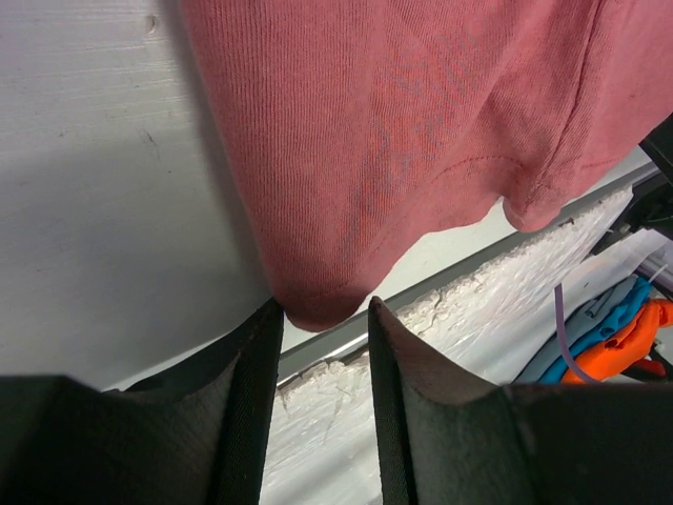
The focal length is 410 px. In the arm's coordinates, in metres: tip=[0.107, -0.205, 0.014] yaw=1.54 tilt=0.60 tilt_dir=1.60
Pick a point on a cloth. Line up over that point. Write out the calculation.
Cloth: pixel (376, 121)
Spot straight below the gripper: (320, 323)
Error right in the image ≈ 0.018 m
Error up in the image ≈ 0.074 m
Image right, in the arm's axes = (cos(yaw), sin(yaw)) = (cos(1.54), sin(1.54)) = (0.031, 1.000)
Image up, in the arm's axes = (-sin(yaw), cos(yaw)) = (-1.000, 0.031)
Move = error right × image right + error up × image up = 0.018 × (0.031, 1.000) + 0.074 × (-1.000, 0.031) = (-0.073, 0.020) m
Goal = tip + move = (0.107, -0.205) + (-0.073, 0.020) = (0.034, -0.185) m
Distance to move = √((-0.073)² + 0.020²) = 0.076 m
Lined up already (within 0.02 m)? 0.076 ≥ 0.02, so no
